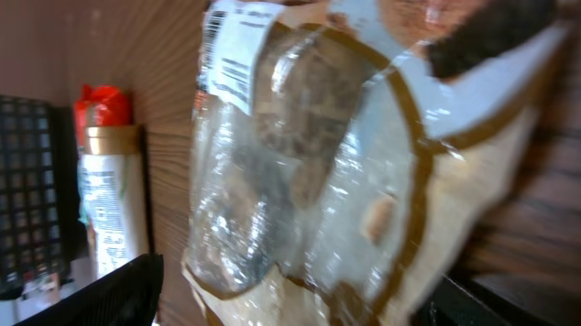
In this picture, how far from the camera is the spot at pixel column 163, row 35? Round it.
23 cm
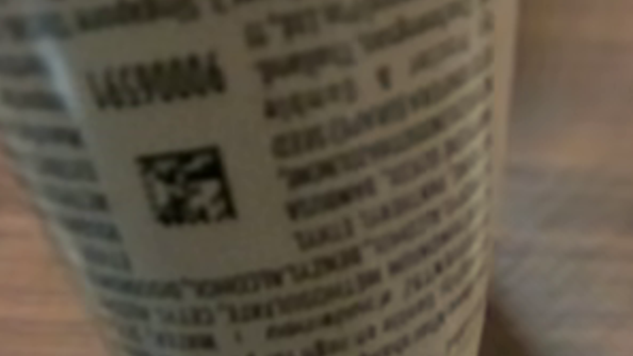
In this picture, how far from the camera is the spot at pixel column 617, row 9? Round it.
11 cm
